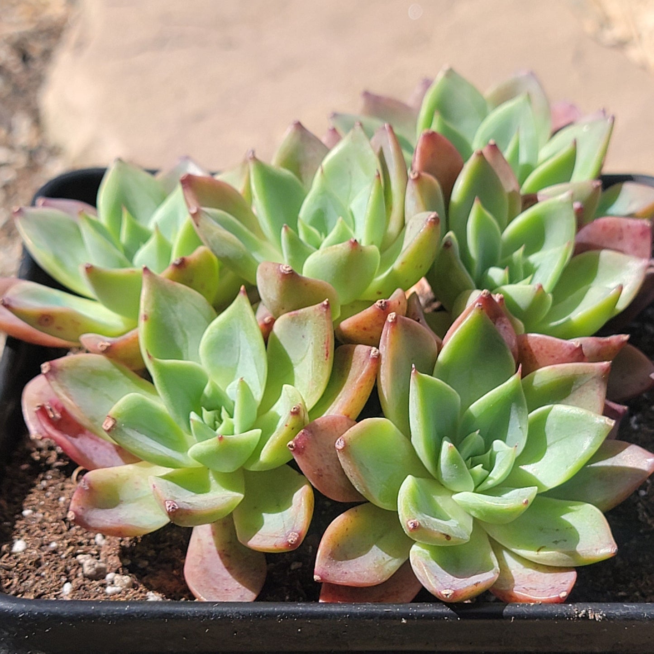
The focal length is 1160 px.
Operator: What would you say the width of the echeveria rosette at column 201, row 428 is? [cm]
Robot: 6.6cm
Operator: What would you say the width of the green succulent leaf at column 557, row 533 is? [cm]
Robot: 1.2cm
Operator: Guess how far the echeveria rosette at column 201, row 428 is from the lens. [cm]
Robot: 22.5cm
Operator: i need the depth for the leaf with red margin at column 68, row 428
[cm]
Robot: 24.1cm
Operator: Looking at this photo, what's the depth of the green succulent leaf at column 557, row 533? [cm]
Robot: 21.8cm
